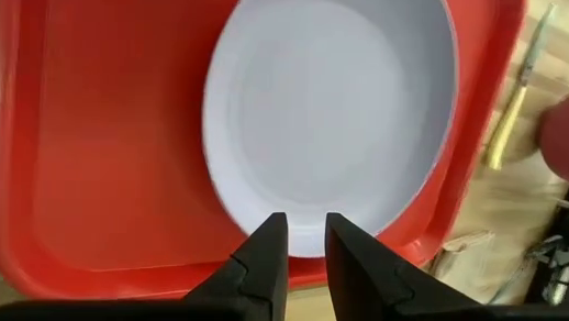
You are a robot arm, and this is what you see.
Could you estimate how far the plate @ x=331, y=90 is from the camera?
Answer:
310 mm.
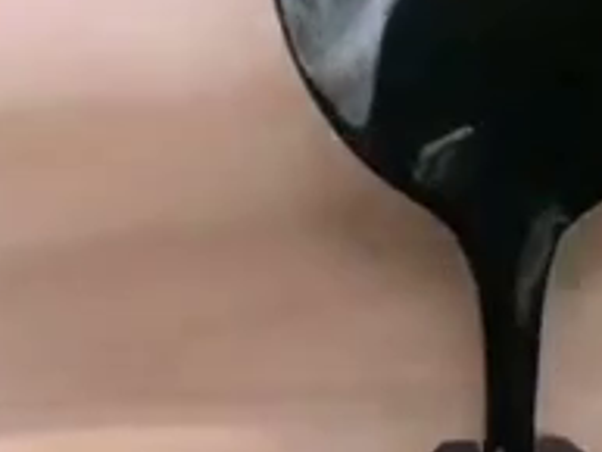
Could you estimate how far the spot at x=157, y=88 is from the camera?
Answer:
103 mm.
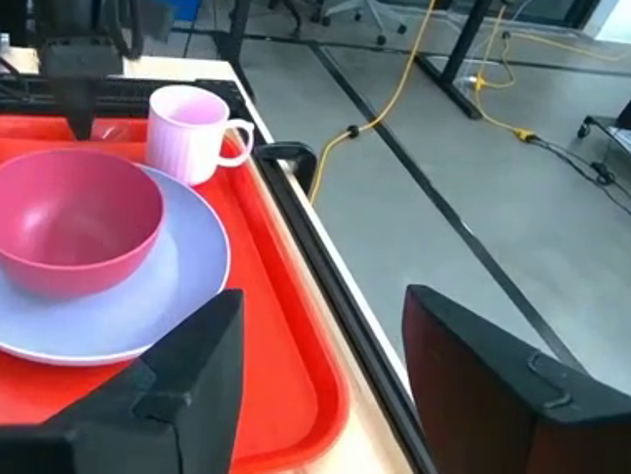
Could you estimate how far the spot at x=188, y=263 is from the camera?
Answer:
521 mm.
